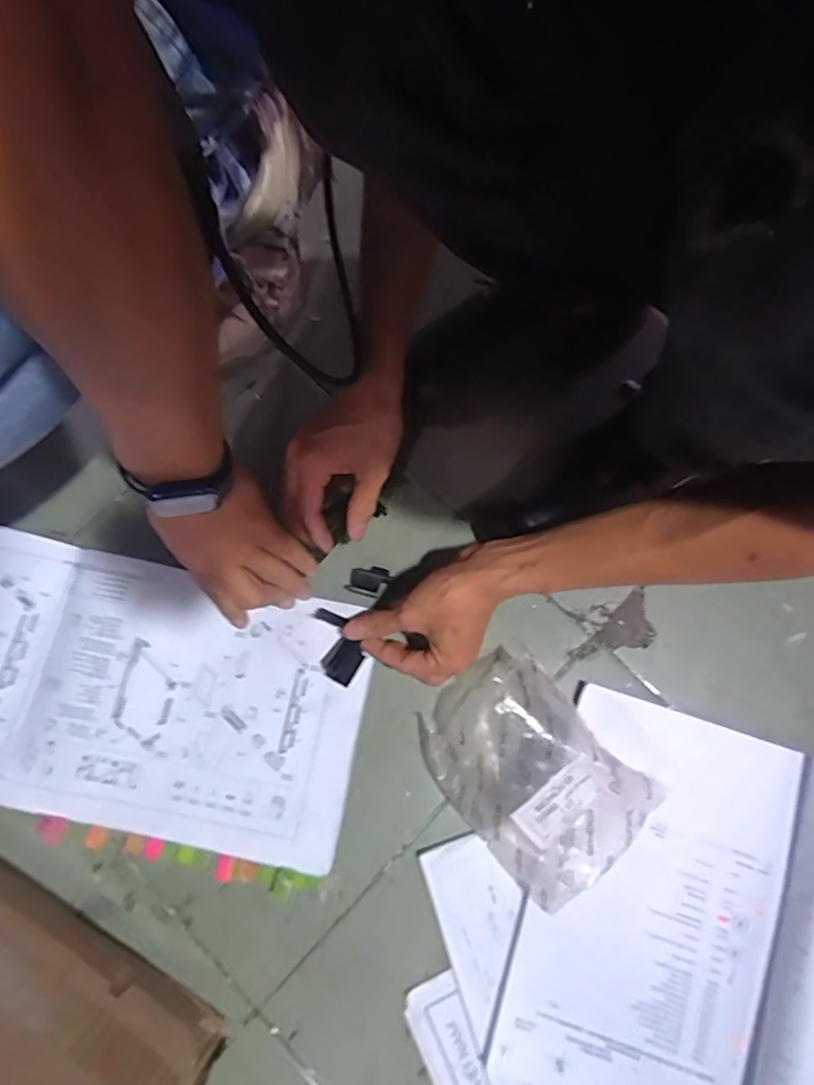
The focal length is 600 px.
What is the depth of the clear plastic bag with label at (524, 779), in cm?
47.7
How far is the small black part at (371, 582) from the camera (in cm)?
56.0
